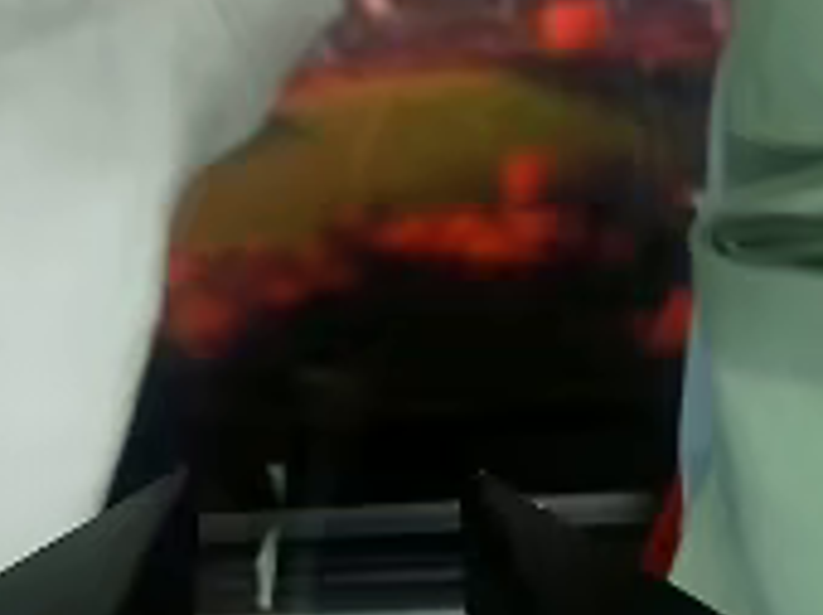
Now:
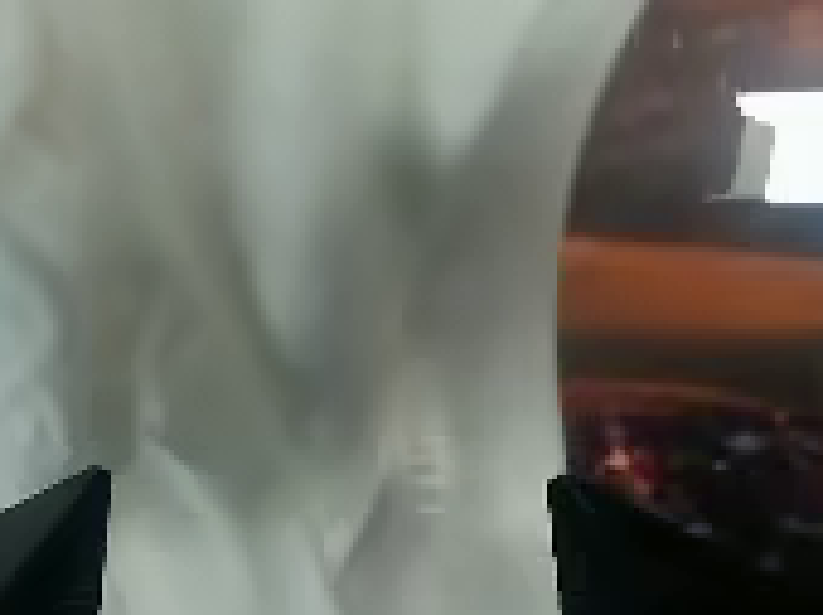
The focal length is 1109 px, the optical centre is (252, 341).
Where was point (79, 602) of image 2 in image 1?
on the gripper
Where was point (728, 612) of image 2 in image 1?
on the gripper
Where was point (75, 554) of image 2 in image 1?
on the gripper
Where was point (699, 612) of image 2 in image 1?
on the gripper
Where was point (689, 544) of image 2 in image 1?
on the gripper
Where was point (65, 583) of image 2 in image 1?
on the gripper
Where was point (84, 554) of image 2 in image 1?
on the gripper
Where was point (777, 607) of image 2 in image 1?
on the gripper
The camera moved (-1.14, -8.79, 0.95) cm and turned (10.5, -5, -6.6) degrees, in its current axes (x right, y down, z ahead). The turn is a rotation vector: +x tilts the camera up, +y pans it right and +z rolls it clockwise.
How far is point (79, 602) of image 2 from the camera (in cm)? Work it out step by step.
Same point in image 1: it moves with the camera, so can't triangulate
Estimated depth ≈ 15.3 cm
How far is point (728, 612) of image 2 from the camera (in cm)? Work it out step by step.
Same point in image 1: it moves with the camera, so can't triangulate
Estimated depth ≈ 11.3 cm
